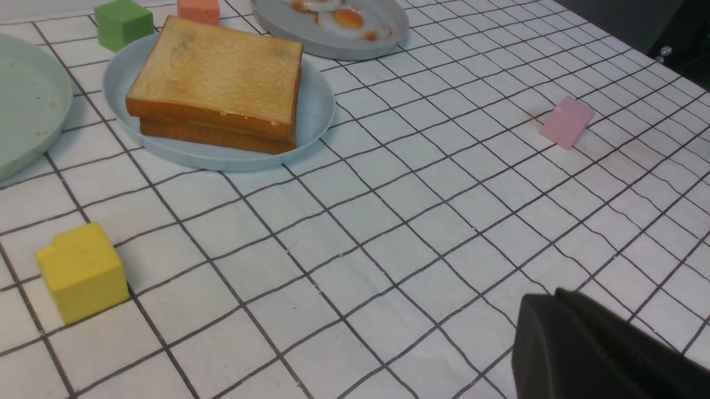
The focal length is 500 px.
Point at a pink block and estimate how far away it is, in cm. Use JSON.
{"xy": [573, 114], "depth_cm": 50.0}
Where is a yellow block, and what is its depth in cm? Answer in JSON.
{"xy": [80, 261], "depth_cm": 26.4}
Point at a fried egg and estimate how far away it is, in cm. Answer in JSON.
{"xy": [348, 22], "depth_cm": 59.6}
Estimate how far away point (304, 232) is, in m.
0.359
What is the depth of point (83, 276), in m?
0.258
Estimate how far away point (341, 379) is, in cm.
28.8
